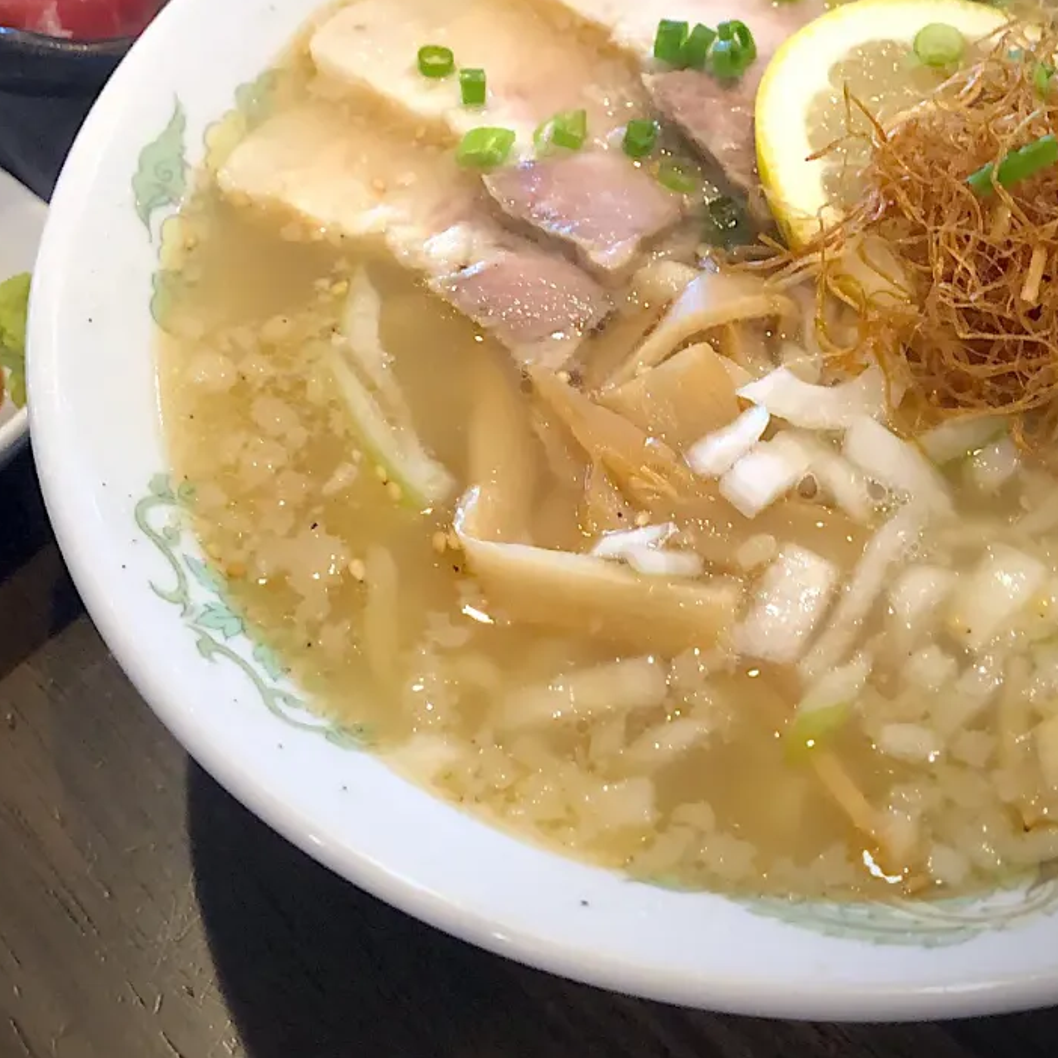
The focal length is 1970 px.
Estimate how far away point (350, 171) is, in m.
0.305
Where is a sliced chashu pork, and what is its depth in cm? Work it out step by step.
Location: (415, 226)
Opposite edges: (253, 130), (593, 326)
Size in pixels = sqrt((593 - 253)^2 + (326 - 130)^2) = 392 px
Actual size ≈ 6.0 cm
Distance = focal length * actual size / size in pixels = 1970 * 6.0 / 392 = 30.2 cm
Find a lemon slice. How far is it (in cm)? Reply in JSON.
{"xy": [868, 77], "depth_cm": 29.7}
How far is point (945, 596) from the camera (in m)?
0.263
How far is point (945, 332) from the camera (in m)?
0.273
